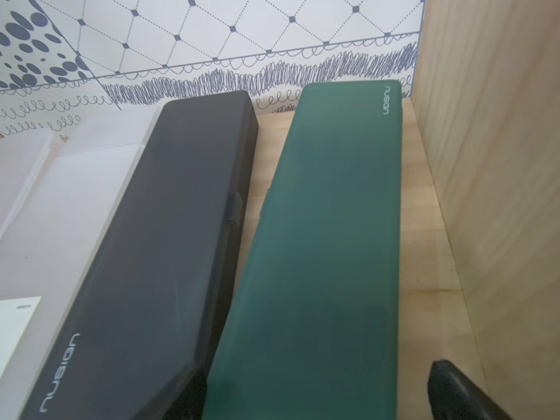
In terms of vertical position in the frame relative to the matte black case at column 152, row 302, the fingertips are further down.
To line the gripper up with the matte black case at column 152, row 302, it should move 7.4 cm to the left and 0.4 cm up.
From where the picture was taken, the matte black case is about 12.0 cm away.
